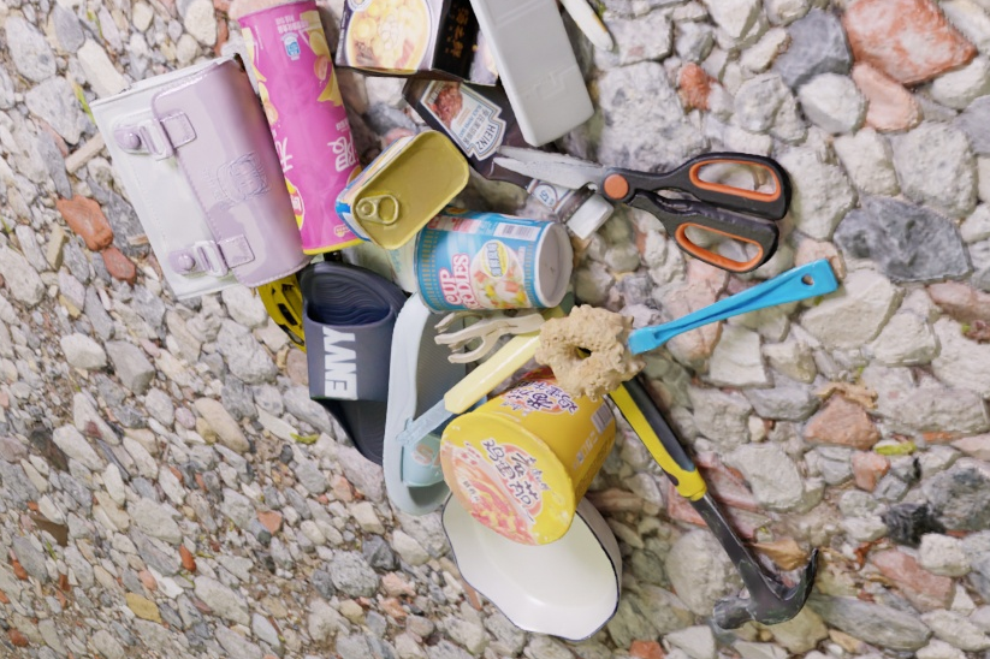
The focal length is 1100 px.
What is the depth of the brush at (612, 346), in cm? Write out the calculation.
Edge pixels: (558, 382), (829, 260)
Physical size across the line of sight ≈ 23.4 cm
Apparent size = sqrt((829 - 558)^2 + (382 - 260)^2) = 297 px
Depth = focal length * physical size / apparent size = 1100 * 23.4 / 297 = 86.7 cm
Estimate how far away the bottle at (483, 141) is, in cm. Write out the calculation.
Edge pixels: (419, 78), (585, 239)
Physical size across the line of sight ≈ 18.5 cm
Apparent size = sqrt((585 - 419)^2 + (239 - 78)^2) = 231 px
Depth = focal length * physical size / apparent size = 1100 * 18.5 / 231 = 88.1 cm
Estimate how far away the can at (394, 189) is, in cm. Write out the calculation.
Edge pixels: (356, 234), (452, 142)
Physical size across the line of sight ≈ 11.1 cm
Apparent size = sqrt((452 - 356)^2 + (234 - 142)^2) = 133 px
Depth = focal length * physical size / apparent size = 1100 * 11.1 / 133 = 91.8 cm
